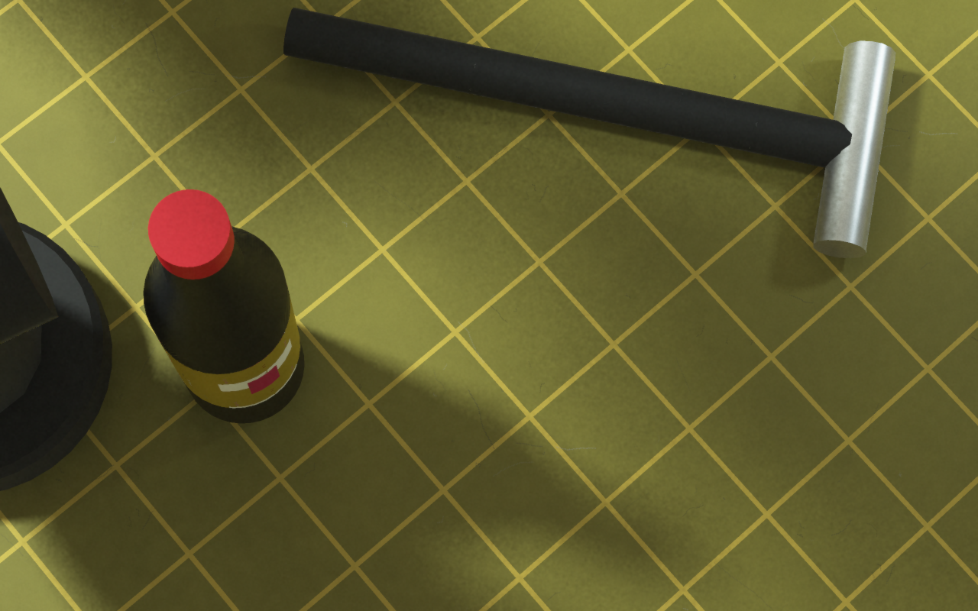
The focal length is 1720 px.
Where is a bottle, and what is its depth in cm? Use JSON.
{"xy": [221, 310], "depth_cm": 68.8}
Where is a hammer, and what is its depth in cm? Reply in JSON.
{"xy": [645, 105], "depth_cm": 87.7}
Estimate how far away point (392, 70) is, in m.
0.88
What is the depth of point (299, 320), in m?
0.86
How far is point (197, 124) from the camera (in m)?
0.89
